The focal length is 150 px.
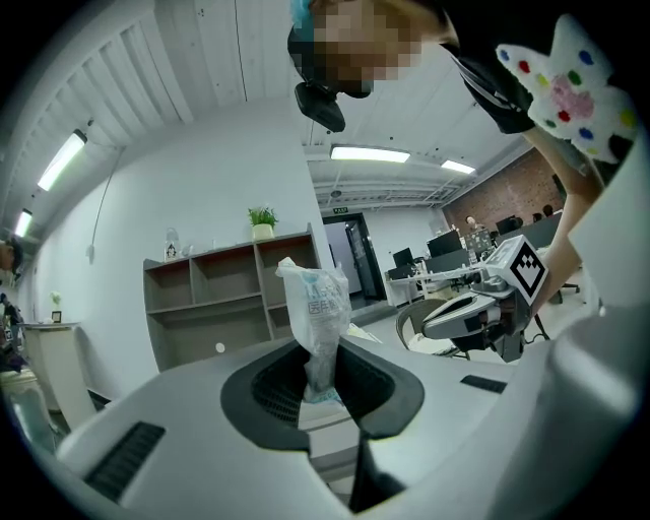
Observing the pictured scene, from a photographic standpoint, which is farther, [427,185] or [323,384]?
[427,185]

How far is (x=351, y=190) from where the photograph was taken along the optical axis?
9.642 feet

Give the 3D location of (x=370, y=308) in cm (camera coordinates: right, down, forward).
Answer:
(110.3, 116.2, 352.3)

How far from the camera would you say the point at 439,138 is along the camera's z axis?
1.924 meters

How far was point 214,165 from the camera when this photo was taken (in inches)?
31.31

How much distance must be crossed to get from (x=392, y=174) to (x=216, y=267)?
11.297 feet

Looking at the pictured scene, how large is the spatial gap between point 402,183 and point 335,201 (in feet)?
5.281

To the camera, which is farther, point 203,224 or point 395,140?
point 395,140

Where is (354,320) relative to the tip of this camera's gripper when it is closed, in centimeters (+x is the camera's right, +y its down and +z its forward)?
(67.9, 130.7, 317.3)

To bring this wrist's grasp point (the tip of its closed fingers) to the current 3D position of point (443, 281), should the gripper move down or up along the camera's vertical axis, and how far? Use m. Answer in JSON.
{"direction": "down", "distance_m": 0.338}

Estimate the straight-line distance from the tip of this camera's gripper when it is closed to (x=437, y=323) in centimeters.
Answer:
14.9

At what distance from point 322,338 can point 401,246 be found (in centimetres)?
431.9

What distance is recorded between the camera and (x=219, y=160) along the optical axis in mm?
808

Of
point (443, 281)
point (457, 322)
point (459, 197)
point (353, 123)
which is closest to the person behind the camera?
point (457, 322)

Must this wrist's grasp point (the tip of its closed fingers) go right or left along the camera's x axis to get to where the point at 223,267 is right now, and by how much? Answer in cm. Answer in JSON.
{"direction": "left", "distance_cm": 51.4}

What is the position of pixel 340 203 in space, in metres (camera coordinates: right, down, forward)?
(0.390, -1.361, 3.535)

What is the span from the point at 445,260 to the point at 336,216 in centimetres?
274.4

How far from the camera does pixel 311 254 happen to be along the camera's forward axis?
0.784 metres

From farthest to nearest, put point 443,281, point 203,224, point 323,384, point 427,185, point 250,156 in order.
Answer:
point 427,185
point 443,281
point 250,156
point 203,224
point 323,384

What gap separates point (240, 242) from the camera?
738 millimetres

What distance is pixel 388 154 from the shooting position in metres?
1.746

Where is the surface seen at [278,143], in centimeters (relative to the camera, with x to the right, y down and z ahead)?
(-32.8, -84.0, 92.3)

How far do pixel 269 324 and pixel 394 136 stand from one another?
2901 millimetres

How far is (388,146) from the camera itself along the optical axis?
6.967 ft

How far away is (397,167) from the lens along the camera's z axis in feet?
8.570

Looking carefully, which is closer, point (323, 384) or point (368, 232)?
point (323, 384)

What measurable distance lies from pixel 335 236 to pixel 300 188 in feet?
11.532
